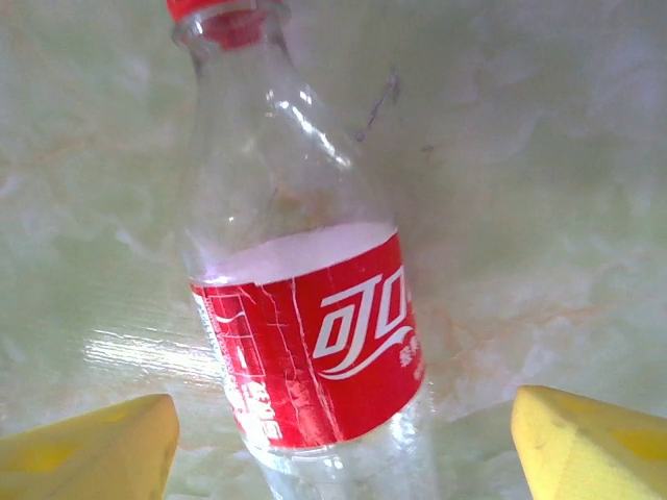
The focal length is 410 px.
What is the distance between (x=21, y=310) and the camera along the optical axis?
0.170 meters

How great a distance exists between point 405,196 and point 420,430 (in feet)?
0.333

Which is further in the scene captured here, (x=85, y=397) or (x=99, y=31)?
(x=85, y=397)

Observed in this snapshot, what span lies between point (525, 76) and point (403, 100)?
0.042 m

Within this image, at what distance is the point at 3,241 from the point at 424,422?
0.189 metres

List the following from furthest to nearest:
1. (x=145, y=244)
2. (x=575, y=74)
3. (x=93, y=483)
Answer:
(x=145, y=244), (x=575, y=74), (x=93, y=483)

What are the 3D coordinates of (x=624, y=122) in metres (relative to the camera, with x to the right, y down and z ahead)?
(0.100, -0.044, 0.139)

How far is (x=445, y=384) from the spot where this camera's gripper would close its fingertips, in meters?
0.089

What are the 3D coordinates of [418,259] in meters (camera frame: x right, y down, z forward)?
(0.031, 0.004, 0.155)

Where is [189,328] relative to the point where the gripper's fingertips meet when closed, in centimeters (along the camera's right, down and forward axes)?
(-6.3, -0.4, 7.4)

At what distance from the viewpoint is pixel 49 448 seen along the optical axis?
7.1cm

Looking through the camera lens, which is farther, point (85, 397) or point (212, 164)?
point (85, 397)

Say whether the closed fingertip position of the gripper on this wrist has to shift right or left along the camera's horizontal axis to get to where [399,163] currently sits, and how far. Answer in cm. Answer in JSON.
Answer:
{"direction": "right", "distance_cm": 2.1}

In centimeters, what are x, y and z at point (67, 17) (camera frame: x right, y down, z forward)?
(-9.3, -8.1, 13.9)

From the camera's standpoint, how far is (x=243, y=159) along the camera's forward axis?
0.479ft

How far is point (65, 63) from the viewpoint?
0.470ft

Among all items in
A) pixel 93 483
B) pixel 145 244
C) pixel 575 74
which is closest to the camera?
pixel 93 483

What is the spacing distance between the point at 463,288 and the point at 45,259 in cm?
16.8

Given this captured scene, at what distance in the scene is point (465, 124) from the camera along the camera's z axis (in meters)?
0.142

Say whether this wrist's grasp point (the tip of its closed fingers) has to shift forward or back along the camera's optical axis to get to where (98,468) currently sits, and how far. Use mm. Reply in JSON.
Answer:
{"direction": "back", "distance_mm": 27}

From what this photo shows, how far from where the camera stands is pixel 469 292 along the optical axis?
15.7cm

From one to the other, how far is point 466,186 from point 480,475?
5.05 inches

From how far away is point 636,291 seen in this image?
15.4cm

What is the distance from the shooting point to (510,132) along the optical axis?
0.142 meters

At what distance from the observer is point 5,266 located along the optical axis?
165 millimetres

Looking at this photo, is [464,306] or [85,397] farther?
[85,397]

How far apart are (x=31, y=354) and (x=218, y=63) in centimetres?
14.8
